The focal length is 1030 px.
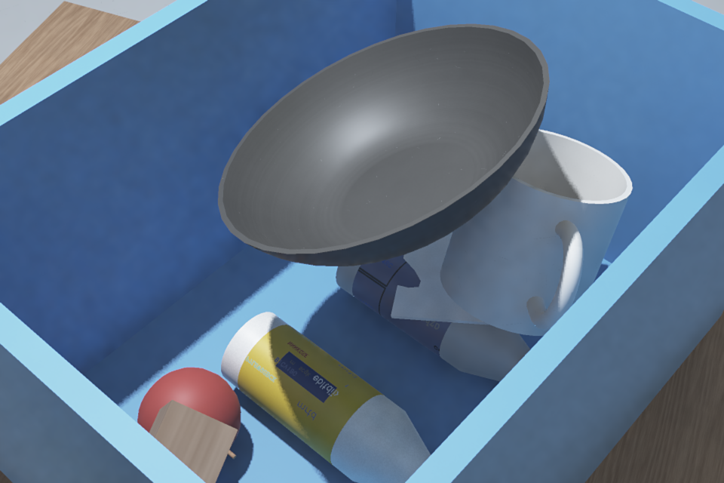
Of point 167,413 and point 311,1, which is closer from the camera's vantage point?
point 167,413

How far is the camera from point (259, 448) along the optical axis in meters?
0.637

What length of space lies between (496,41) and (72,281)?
0.934 feet

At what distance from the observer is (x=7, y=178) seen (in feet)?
1.745

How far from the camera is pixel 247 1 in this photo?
1.990 feet

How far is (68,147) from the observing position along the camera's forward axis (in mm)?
554

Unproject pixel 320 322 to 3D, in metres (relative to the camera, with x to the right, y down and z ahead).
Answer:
(-0.028, 0.055, 0.701)

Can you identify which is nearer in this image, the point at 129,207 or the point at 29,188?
the point at 29,188

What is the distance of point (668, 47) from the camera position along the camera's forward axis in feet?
1.953

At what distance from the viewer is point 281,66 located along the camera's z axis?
666 millimetres

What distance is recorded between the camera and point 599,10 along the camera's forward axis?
0.614 m

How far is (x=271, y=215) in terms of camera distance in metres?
0.565

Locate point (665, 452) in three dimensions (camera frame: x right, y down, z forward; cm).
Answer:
(18.9, 13.1, 64.0)

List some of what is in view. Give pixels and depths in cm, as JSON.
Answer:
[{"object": "block", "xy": [194, 438], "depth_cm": 54.5}, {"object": "mug", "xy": [535, 235], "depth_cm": 54.7}]

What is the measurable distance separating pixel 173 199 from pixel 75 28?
34.2 centimetres

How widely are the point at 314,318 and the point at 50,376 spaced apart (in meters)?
0.305

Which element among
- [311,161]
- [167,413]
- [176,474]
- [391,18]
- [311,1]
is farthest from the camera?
[391,18]

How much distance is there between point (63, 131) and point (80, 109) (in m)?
0.015
